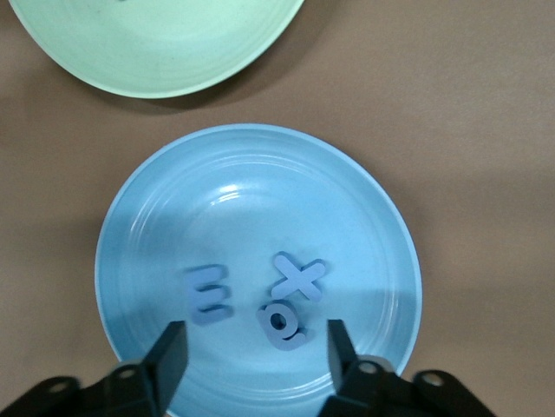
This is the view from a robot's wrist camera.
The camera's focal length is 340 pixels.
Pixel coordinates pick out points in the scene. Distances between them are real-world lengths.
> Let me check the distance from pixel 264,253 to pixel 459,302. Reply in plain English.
approx 126 mm
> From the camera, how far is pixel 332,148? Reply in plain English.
Maybe 188 mm.
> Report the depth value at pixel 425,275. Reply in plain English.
It's about 210 mm away.
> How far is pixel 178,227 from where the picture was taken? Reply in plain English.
Estimated at 214 mm.
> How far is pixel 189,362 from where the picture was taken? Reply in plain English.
It's 216 mm away.
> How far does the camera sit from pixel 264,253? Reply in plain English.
Estimated at 215 mm.
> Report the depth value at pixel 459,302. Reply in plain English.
Pixel 459,302 sits about 209 mm away.
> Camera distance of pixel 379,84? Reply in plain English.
The depth is 201 mm.
